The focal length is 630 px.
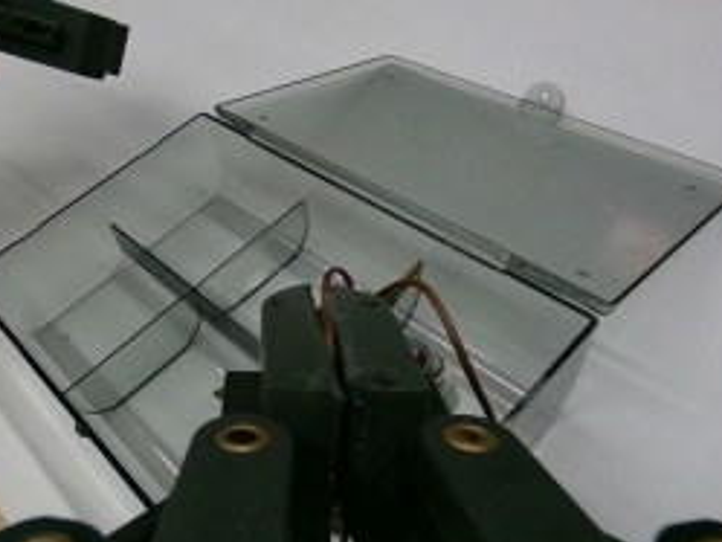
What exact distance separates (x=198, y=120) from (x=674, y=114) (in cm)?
21.2

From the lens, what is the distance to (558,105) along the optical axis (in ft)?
1.015

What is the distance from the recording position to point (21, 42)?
219 millimetres

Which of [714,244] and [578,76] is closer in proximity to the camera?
[714,244]

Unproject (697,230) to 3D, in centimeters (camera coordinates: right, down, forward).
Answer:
(12.5, -1.5, 25.9)

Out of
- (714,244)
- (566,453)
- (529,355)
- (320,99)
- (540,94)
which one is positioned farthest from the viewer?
(320,99)

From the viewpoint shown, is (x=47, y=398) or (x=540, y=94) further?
(x=540, y=94)

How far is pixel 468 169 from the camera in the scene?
29.7 cm

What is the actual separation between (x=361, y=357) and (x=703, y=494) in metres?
0.160

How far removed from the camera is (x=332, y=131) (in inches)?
12.77

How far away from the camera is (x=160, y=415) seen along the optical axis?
0.223 m

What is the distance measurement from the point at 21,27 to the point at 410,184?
0.561 feet

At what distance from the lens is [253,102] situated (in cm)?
34.6

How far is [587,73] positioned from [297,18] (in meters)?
0.178

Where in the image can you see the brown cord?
(436,305)

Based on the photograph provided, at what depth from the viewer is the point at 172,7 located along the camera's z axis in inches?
17.31

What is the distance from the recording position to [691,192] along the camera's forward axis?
0.276 m

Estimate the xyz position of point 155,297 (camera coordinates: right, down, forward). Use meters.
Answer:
(-0.089, 0.011, 0.261)
